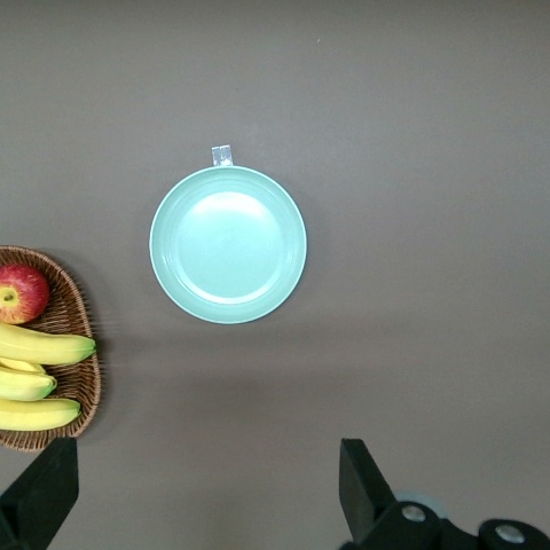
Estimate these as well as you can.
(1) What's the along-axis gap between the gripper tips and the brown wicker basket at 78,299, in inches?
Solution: 15.8 in more.
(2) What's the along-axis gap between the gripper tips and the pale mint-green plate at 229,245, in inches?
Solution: 16.4 in more.
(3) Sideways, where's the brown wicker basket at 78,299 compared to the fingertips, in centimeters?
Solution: It comes to 19.4 cm left.
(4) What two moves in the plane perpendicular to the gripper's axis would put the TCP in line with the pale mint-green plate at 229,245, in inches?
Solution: Shift 0.1 in left and 2.8 in up.
